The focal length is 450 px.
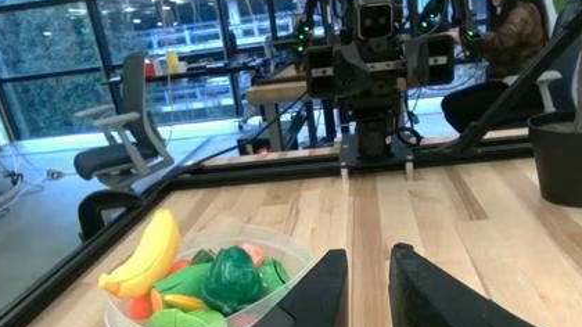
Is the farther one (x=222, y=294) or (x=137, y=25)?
(x=137, y=25)

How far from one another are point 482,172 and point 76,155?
273.0 centimetres

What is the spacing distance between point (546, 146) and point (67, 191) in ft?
13.245

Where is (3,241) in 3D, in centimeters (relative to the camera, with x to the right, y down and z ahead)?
(-187.2, 51.5, 302.7)

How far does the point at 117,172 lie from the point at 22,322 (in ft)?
8.049

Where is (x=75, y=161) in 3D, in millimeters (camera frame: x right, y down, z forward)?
(-1300, -8, 2818)

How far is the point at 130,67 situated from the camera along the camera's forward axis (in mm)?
2940

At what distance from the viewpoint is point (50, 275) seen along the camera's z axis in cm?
52.3

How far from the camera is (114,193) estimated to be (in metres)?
0.696

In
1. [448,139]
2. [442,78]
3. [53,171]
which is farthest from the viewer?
[53,171]

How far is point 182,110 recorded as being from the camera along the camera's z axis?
458.1 centimetres

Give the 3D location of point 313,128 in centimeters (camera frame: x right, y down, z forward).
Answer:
(17.2, -25.4, 329.2)

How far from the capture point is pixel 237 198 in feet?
2.386

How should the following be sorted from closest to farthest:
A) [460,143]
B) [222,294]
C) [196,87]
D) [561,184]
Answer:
[222,294] → [561,184] → [460,143] → [196,87]

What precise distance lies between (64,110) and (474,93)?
4.149 m

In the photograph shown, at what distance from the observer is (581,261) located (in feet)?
1.355

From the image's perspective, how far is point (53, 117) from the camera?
487.1cm

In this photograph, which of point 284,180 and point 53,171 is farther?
point 53,171

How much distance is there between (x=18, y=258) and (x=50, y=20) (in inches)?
112.81

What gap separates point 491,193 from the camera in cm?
60.1

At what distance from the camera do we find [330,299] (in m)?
0.075

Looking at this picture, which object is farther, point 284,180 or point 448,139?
point 448,139

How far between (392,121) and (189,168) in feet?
1.285
